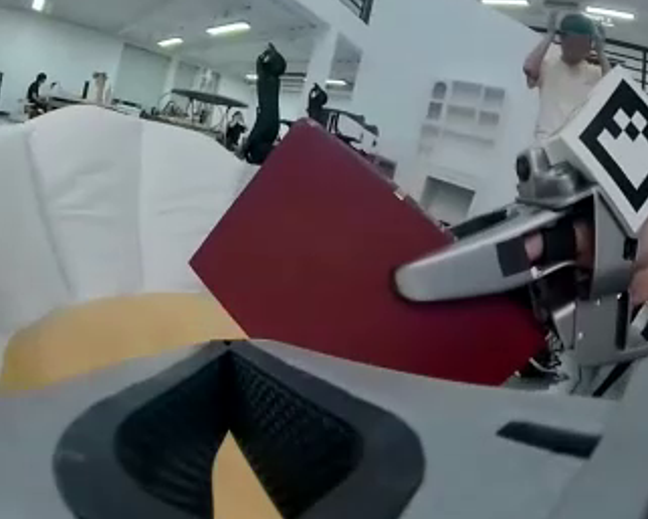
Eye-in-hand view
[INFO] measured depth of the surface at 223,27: 419.1 centimetres.
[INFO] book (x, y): 340,277
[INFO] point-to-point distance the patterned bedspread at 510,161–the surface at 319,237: Not in the image.
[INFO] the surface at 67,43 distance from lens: 399.6 centimetres.
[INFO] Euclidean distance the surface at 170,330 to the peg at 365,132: Not in view.
